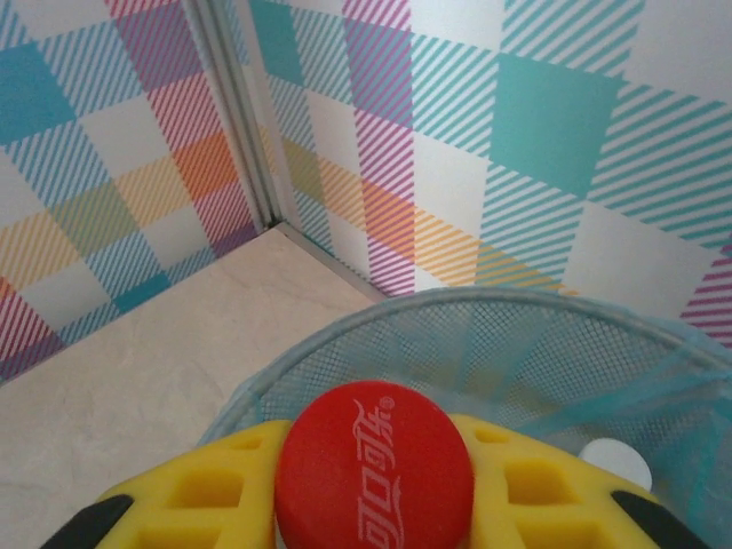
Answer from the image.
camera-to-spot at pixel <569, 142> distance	314 mm
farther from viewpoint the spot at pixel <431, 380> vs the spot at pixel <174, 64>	The spot at pixel <174, 64>
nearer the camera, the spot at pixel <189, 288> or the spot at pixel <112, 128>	The spot at pixel <112, 128>
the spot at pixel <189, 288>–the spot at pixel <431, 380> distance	501 mm
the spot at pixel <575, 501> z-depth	61 mm
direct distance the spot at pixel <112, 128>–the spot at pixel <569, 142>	544 mm
